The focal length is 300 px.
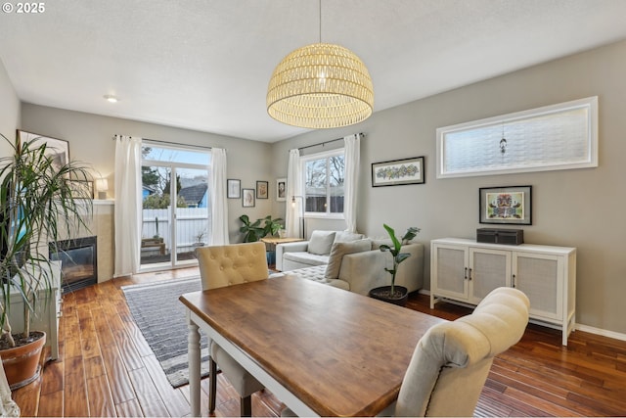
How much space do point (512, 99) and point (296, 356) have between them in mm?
3598

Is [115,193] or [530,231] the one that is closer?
[530,231]

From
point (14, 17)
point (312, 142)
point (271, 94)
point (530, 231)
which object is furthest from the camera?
point (312, 142)

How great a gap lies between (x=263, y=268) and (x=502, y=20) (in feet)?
8.72

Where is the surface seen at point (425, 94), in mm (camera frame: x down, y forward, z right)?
(-1486, 3875, 1467)

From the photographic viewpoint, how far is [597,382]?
2027 millimetres

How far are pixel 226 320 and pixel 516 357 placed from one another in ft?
7.75

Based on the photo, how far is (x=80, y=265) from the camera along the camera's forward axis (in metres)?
4.35

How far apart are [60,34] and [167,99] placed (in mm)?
1546

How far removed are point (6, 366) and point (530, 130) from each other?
4.84 meters

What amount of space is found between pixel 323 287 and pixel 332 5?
6.52 feet

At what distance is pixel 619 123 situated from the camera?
2662 millimetres

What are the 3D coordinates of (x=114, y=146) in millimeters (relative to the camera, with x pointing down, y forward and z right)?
(-1033, 4922, -3267)

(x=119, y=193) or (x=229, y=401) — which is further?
(x=119, y=193)

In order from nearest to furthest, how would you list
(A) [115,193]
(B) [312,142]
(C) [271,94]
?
(C) [271,94] < (A) [115,193] < (B) [312,142]

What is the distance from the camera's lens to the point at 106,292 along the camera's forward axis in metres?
4.14

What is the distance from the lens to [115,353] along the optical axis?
244 centimetres

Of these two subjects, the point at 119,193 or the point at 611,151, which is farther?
the point at 119,193

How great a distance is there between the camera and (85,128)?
4.68 meters

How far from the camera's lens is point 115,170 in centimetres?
486

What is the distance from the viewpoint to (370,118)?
15.3 ft

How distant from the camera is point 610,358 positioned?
2.33 meters

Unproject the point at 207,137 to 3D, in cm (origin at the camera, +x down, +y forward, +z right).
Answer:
(-143, 596, -210)
